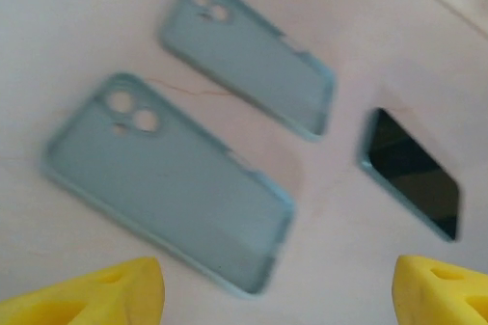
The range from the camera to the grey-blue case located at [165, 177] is 9 inches.
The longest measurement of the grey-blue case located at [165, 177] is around 6 inches.
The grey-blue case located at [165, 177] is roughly 3 inches across.
